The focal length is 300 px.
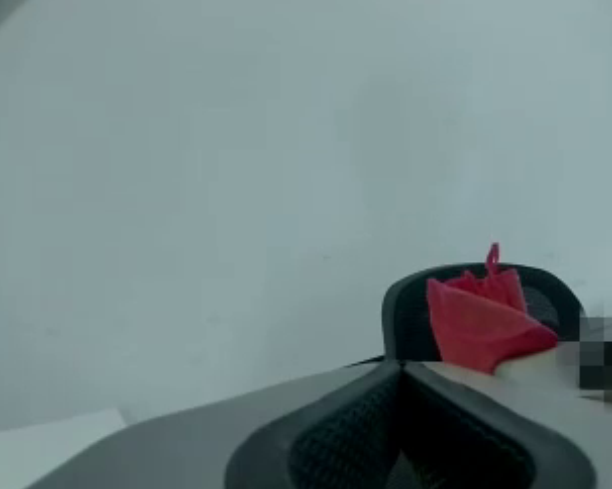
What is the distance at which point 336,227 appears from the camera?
1.989 ft

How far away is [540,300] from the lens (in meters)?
0.314

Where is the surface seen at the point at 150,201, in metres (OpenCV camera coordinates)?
(-0.311, -0.080, 0.607)

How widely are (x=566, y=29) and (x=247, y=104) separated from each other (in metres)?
0.956

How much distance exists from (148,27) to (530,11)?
100.5 centimetres

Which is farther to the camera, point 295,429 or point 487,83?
point 487,83

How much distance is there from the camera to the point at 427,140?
1.942 ft

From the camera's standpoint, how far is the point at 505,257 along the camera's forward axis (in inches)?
23.66

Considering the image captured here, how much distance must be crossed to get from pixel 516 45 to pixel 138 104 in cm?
92.4

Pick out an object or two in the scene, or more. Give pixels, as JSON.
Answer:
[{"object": "red cloth", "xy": [479, 320]}]

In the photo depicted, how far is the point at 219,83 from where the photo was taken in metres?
0.594

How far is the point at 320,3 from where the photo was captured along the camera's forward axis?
578 mm

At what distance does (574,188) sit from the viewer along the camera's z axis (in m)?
0.587

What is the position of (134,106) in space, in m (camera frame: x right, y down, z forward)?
(-0.372, -0.273, 0.598)

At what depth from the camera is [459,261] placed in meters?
0.604

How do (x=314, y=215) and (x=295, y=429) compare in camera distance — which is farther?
(x=314, y=215)

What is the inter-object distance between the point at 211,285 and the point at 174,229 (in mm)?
130
